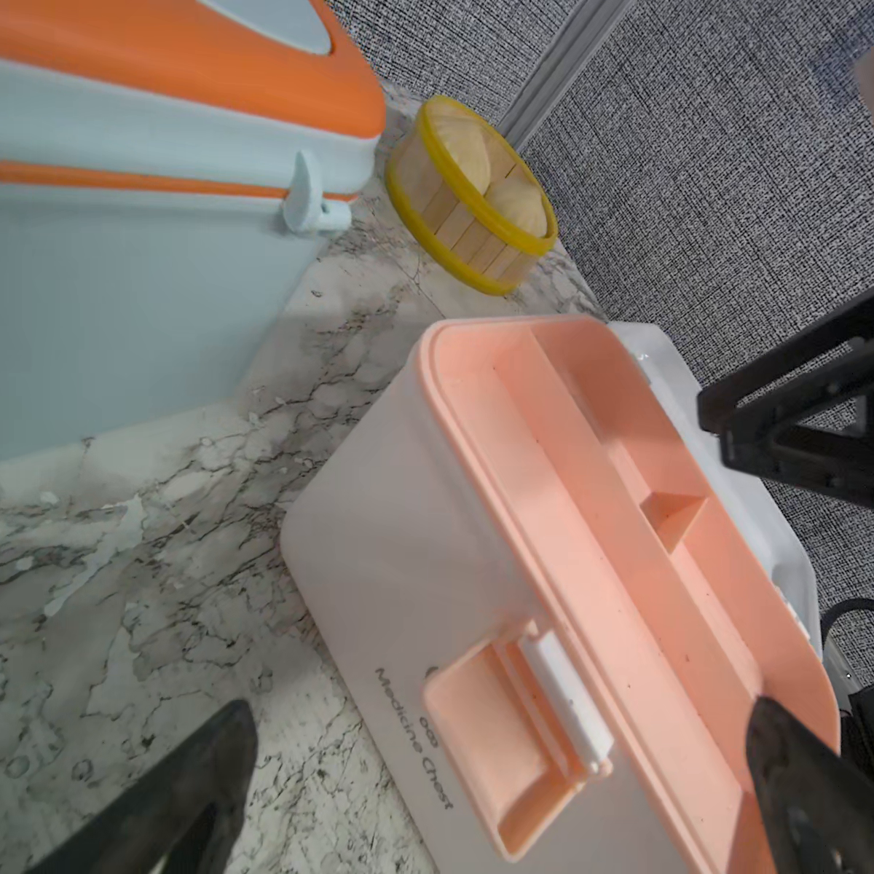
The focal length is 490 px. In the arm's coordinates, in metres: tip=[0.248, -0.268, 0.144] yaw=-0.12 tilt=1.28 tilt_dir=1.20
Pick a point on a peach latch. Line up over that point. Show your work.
Peach latch: at (503, 727)
Going straight down, the gripper lands at: (246, 800)
Error right in the picture ≈ 0.019 m
Error up in the picture ≈ 0.005 m
Picture right, in the arm's axes = (cos(yaw), sin(yaw)) = (cos(-0.12), sin(-0.12)) = (0.993, -0.120)
Picture up, in the arm's axes = (-sin(yaw), cos(yaw)) = (0.120, 0.993)
Move = error right * picture right + error up * picture up = 0.019 * (0.993, -0.120) + 0.005 * (0.120, 0.993) = (0.019, 0.003) m
Target = tip + move = (0.248, -0.268) + (0.019, 0.003) = (0.267, -0.265) m
Distance to move = sqrt(0.019^2 + 0.003^2) = 0.019 m
Lined up already (within 0.02 m)? 0.019 < 0.02, so yes
